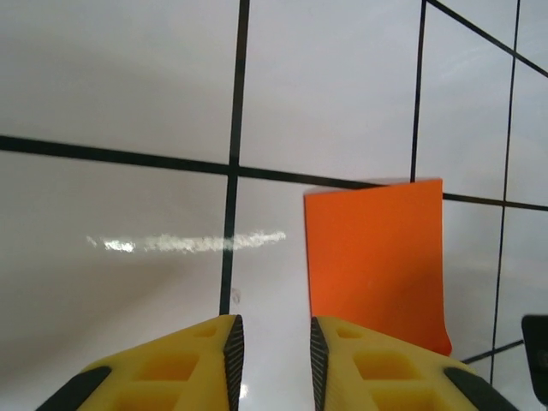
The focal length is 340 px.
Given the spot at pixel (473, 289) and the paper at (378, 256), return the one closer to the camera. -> The paper at (378, 256) is nearer.
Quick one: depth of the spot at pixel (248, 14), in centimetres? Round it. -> Roughly 12 centimetres from the viewpoint.
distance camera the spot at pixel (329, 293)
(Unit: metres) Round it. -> Roughly 0.14 metres from the viewpoint.
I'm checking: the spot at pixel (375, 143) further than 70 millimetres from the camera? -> yes
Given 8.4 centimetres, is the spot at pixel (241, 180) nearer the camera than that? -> no
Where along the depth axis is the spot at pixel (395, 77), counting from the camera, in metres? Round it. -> It's about 0.16 metres away.
